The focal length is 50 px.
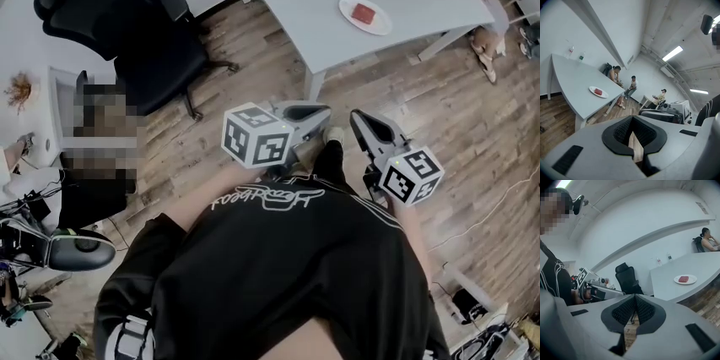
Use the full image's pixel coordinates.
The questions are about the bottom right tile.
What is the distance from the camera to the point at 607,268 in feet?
4.868

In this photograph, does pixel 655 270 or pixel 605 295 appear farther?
pixel 655 270

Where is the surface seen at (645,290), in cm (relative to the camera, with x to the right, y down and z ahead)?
(38.8, 53.5, 128.4)

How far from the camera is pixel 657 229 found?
32.33 inches

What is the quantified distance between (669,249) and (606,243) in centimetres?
147.9

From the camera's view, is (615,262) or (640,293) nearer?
(640,293)

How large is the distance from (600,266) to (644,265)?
1286 millimetres

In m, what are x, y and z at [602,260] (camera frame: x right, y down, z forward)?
(-0.746, -0.254, 1.340)

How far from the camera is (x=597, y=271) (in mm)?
1636

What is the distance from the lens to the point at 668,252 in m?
0.959

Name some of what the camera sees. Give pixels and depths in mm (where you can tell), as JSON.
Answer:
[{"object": "meat", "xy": [683, 279], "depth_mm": 257}, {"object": "plate", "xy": [691, 281]}]

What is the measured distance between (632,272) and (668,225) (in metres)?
1.302

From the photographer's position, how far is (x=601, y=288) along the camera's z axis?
0.441 ft

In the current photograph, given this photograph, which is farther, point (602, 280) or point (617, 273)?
point (617, 273)

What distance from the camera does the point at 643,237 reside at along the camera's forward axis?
0.988m

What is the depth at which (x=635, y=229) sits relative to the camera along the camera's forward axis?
37.46 inches

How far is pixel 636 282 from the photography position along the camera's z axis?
2.847 ft

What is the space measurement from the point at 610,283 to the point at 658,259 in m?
1.441
